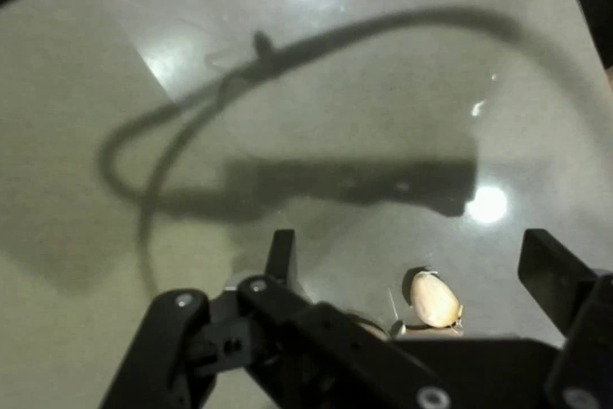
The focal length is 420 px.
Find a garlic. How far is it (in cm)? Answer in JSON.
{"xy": [435, 303], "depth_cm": 20.1}
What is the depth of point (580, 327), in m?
0.090
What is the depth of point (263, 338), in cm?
11.6
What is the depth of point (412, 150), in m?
0.191
